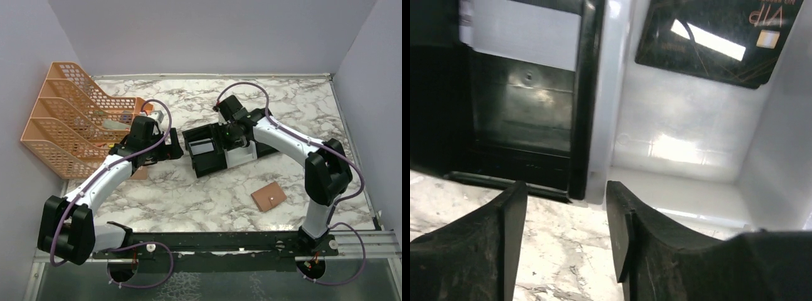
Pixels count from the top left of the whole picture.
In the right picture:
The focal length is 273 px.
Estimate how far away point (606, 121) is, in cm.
13.0
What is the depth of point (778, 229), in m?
0.152
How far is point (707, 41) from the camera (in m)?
0.174
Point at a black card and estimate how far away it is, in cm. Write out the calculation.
Location: (713, 38)
Edges: (639, 43), (783, 43)
Size in the image = 783 - 639 = 144 px
Actual size ≈ 8.8 cm
Distance from the camera = focal length × actual size / size in the image = 273 × 8.8 / 144 = 16.7 cm
